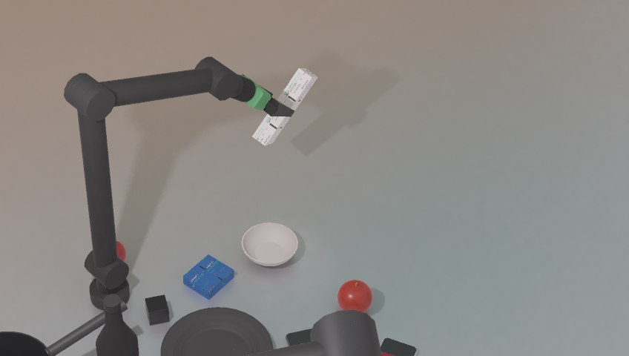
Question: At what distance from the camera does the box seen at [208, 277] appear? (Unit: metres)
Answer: 2.39 m

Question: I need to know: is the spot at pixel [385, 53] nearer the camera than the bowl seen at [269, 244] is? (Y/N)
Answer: N

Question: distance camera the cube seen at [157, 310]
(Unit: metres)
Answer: 2.30 m

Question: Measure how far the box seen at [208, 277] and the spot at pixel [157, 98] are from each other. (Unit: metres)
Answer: 0.47 m

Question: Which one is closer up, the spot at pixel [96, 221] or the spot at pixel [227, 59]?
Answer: the spot at pixel [96, 221]

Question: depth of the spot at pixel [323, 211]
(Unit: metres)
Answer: 2.59 m

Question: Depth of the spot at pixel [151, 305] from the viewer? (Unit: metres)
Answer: 2.31 m

